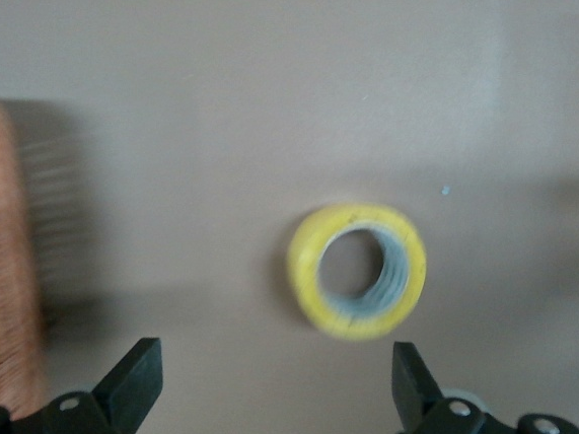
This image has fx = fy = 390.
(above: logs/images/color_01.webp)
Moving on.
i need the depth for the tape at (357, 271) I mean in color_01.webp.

I'd say 36.5 centimeters.

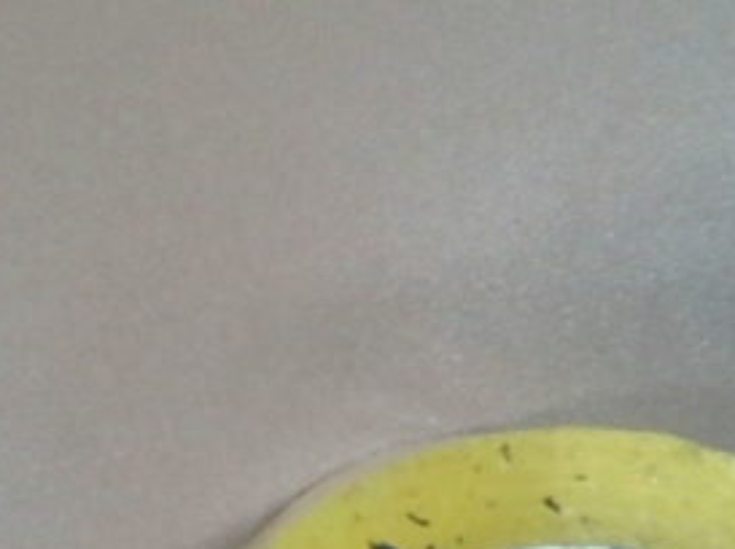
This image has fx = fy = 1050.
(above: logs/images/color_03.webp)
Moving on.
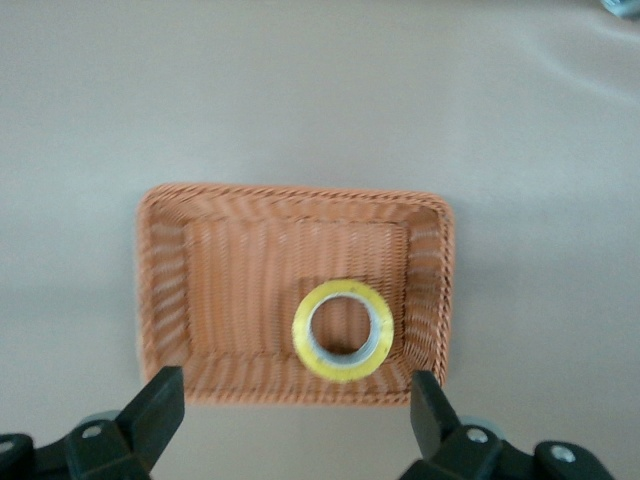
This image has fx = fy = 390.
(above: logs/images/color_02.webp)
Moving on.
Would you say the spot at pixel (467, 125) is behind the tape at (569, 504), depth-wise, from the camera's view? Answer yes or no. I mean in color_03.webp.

Yes

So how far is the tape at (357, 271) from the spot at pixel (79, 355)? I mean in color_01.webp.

Estimated: 24.6 centimeters.

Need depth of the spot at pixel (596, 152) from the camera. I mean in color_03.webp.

That's 18.7 centimeters.

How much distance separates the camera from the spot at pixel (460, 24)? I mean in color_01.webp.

About 35.7 centimeters from the camera.

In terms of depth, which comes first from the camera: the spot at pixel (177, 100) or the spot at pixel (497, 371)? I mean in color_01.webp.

That would be the spot at pixel (177, 100).

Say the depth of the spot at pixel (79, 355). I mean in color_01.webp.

It's about 32.4 centimeters away.

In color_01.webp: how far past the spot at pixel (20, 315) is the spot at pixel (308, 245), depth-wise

6.3 centimeters, approximately.

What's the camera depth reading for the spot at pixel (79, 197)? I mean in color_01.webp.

31.3 centimeters or so.

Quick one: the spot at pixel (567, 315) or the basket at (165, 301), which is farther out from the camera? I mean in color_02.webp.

The more distant is the spot at pixel (567, 315).

